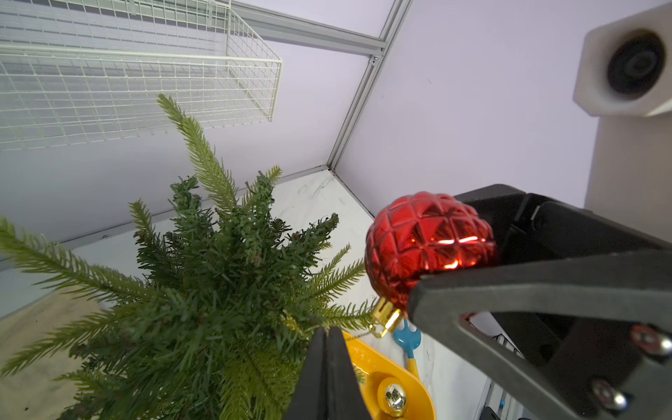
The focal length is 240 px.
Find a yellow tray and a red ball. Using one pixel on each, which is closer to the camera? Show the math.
Yellow tray: pixel (379, 368), depth ≈ 47.5 cm
Red ball: pixel (428, 235), depth ≈ 9.3 cm
Compare the depths: 9.3 < 47.5
Answer: red ball
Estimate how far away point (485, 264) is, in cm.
9.2
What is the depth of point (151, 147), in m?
0.435
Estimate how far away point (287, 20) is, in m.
0.427
